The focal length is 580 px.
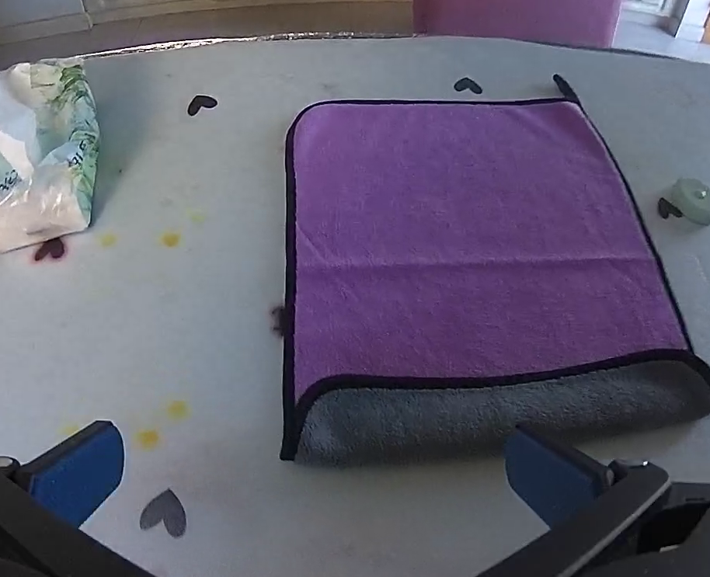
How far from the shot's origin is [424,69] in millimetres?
546

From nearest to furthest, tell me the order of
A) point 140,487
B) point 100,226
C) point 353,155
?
1. point 140,487
2. point 100,226
3. point 353,155

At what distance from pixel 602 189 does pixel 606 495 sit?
1.395ft

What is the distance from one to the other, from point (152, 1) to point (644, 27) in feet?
6.512

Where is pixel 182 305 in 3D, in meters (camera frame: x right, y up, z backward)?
(-0.118, -0.012, -0.385)

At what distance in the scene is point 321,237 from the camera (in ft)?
1.362

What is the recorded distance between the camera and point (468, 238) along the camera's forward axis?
0.422 meters

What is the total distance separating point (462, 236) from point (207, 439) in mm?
229

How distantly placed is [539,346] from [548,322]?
0.83 inches

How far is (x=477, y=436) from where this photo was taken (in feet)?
1.058

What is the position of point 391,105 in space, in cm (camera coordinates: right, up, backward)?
(3.4, 16.4, -50.4)

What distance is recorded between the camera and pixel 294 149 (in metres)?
0.464

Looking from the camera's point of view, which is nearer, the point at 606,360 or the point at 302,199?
the point at 606,360

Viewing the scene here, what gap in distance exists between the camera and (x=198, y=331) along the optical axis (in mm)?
374

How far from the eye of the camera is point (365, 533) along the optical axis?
305mm

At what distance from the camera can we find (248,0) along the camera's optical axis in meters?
1.899

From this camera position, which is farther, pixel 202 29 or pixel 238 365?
pixel 202 29

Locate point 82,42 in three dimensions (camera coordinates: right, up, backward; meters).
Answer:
(-0.987, 0.913, -1.827)

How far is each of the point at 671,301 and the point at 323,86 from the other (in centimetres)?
36.0

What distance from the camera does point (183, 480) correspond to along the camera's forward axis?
317 millimetres

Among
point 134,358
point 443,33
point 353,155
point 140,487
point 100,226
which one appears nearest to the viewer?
point 140,487

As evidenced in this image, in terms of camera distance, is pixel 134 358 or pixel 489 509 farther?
pixel 134 358

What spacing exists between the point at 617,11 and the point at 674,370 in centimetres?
188.5
